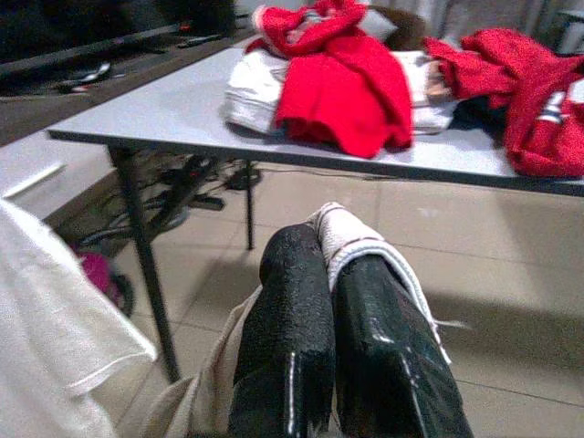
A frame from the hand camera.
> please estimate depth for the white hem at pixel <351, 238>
77 millimetres
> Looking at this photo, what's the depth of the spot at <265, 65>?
533 millimetres
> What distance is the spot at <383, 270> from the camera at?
70 millimetres
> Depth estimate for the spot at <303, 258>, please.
73 millimetres
